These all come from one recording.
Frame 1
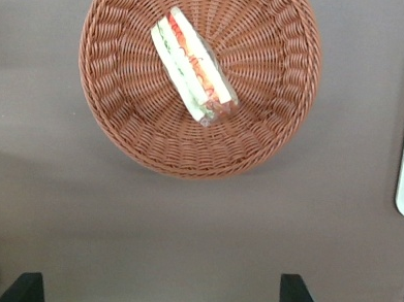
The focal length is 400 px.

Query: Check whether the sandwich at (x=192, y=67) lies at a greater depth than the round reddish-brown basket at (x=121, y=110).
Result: no
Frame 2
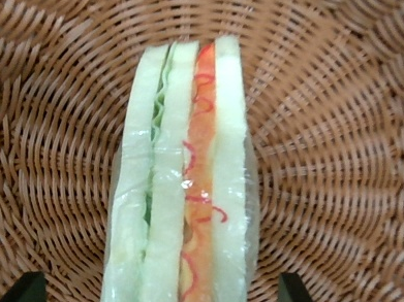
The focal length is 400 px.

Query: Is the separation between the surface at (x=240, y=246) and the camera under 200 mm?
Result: yes
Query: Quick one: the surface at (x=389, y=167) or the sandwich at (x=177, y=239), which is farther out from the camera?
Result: surface at (x=389, y=167)
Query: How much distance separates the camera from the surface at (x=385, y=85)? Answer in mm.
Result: 209
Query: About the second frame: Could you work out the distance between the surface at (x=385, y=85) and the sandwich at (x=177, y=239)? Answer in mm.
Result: 141
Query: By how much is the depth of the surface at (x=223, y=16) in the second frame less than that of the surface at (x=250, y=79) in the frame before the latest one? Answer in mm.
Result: 327
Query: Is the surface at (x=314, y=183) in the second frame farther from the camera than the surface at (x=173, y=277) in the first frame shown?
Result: no
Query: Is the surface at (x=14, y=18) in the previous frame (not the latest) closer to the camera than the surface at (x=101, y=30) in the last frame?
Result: no
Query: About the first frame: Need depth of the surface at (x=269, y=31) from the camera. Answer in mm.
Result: 513
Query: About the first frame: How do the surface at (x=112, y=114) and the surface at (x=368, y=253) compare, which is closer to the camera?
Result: surface at (x=112, y=114)
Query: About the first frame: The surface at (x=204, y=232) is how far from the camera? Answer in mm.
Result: 627
